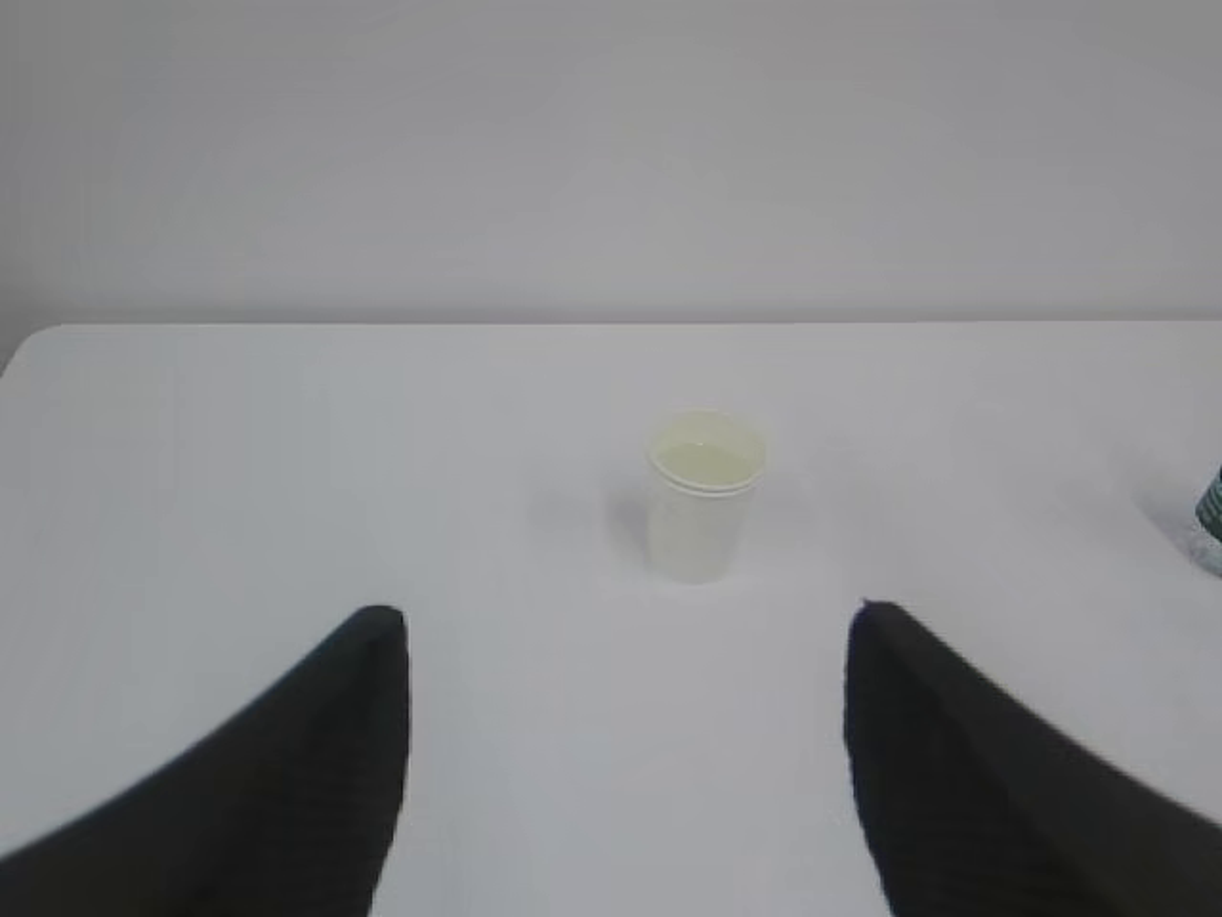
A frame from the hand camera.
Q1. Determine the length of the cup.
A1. 0.101 m

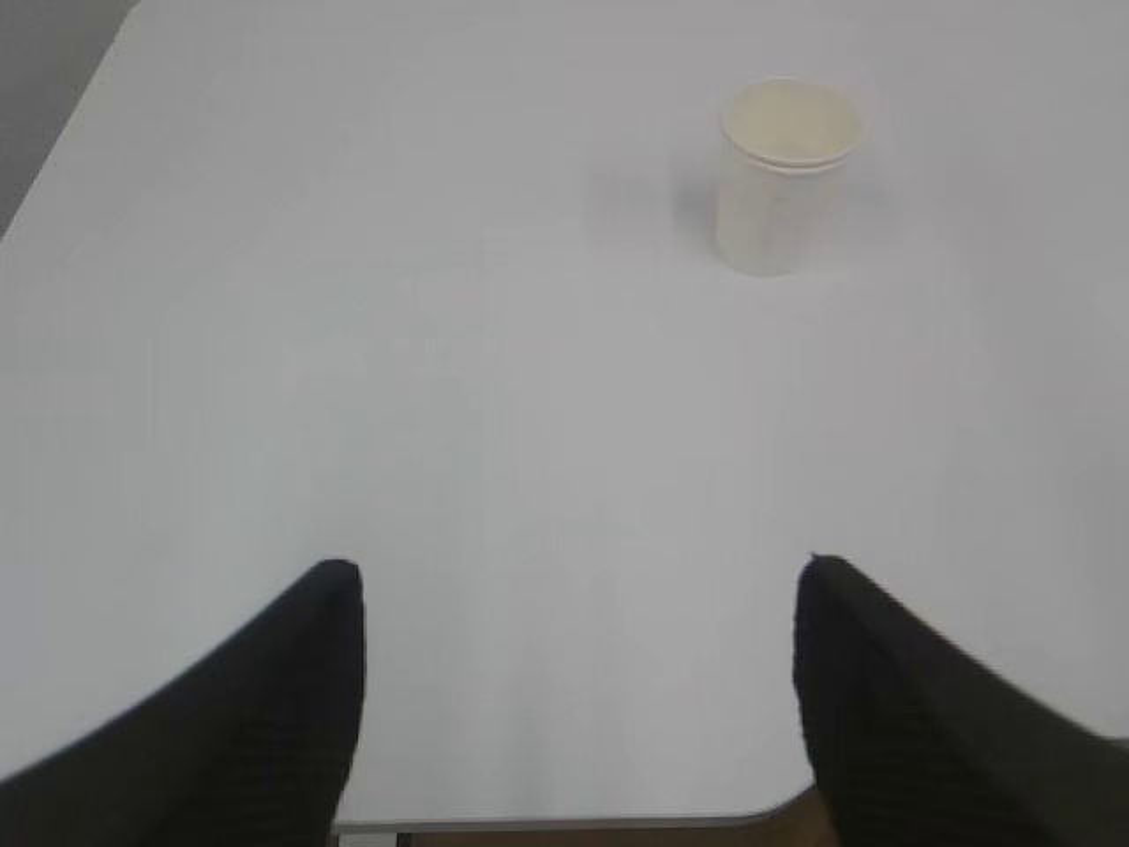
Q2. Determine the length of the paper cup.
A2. 0.101 m

